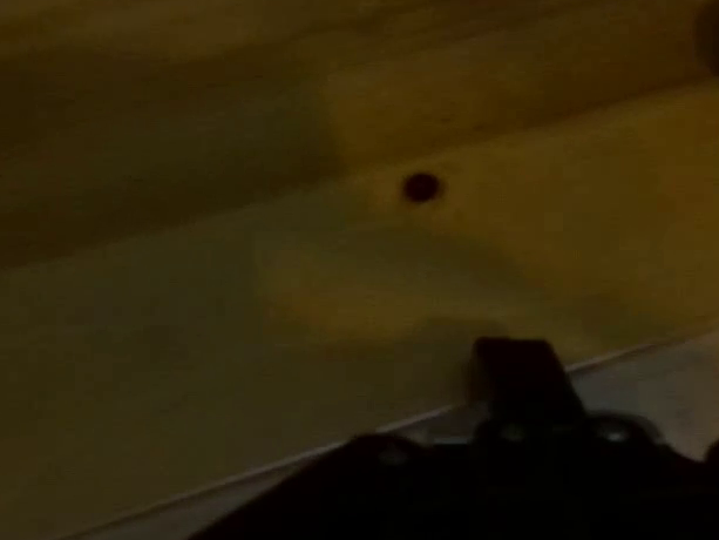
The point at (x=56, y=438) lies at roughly 16.8 centimeters from the camera.
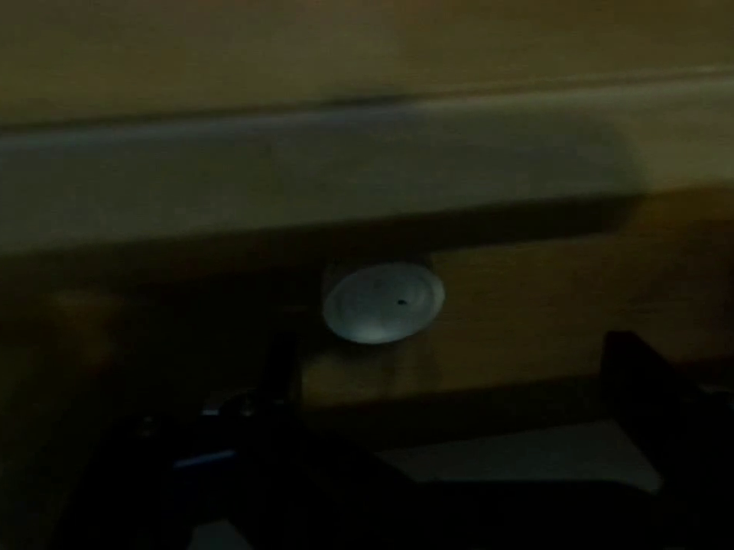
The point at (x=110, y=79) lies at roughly 11.4 centimeters from the camera.
